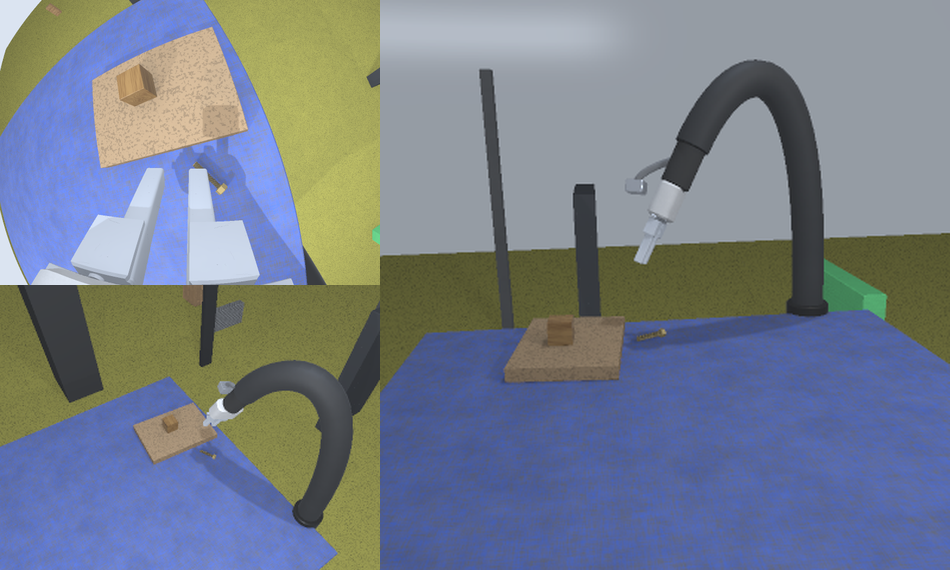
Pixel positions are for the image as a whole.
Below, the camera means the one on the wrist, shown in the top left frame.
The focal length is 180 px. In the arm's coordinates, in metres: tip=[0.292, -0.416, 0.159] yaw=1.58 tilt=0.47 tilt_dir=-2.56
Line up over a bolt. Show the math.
Bolt: pixel (213, 181)
Spot straight below the gripper: (210, 165)
Gap right in the image ≈ 0.007 m
Gap up in the image ≈ -0.023 m
Image right, in the arm's axes = (cos(yaw), sin(yaw)) = (cos(1.58), sin(1.58)) = (-0.009, 1.000)
Image up, in the arm's axes = (-sin(yaw), cos(yaw)) = (-1.000, -0.009)
Move = gap right × image right + gap up × image up = 0.007 × (-0.009, 1.000) + (-0.023) × (-1.000, -0.009) = (0.023, 0.007) m
Target = tip + move = (0.292, -0.416) + (0.023, 0.007) = (0.315, -0.409) m
Distance to move = √(0.023² + 0.007²) = 0.024 m
Already lined up (within 0.02 m)? 0.024 ≥ 0.02, so no
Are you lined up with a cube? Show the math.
Cube: pixel (136, 86)
Spot straight below the gripper: (210, 165)
Gap right in the image ≈ -0.092 m
Gap up in the image ≈ 0.112 m
Image right, in the arm's axes = (cos(yaw), sin(yaw)) = (cos(1.58), sin(1.58)) = (-0.009, 1.000)
Image up, in the arm's axes = (-sin(yaw), cos(yaw)) = (-1.000, -0.009)
Move = gap right × image right + gap up × image up = -0.092 × (-0.009, 1.000) + 0.112 × (-1.000, -0.009) = (-0.111, -0.093) m
Target = tip + move = (0.292, -0.416) + (-0.111, -0.093) = (0.181, -0.509) m
Distance to move = √((-0.111)² + (-0.093)²) = 0.145 m
Lined up (within 0.02 m)? 0.145 ≥ 0.02, so no
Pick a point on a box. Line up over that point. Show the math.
Box: pixel (177, 106)
Spot straight below the gripper: (210, 165)
Gap right in the image ≈ -0.044 m
Gap up in the image ≈ 0.087 m
Image right, in the arm's axes = (cos(yaw), sin(yaw)) = (cos(1.58), sin(1.58)) = (-0.009, 1.000)
Image up, in the arm's axes = (-sin(yaw), cos(yaw)) = (-1.000, -0.009)
Move = gap right × image right + gap up × image up = -0.044 × (-0.009, 1.000) + 0.087 × (-1.000, -0.009) = (-0.087, -0.045) m
Target = tip + move = (0.292, -0.416) + (-0.087, -0.045) = (0.205, -0.461) m
Distance to move = √((-0.087)² + (-0.045)²) = 0.098 m
Already lined up (within 0.02 m)? 0.098 ≥ 0.02, so no
